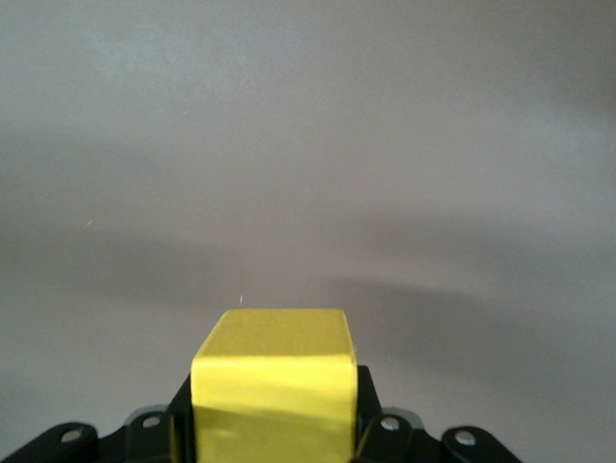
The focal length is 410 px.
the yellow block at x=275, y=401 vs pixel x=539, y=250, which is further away Pixel x=539, y=250.
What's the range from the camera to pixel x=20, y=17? Roughly 281 mm.
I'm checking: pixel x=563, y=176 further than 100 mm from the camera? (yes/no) Yes.
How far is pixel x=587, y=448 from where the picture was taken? Roughly 318 mm.
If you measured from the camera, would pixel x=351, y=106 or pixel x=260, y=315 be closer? Pixel x=260, y=315.
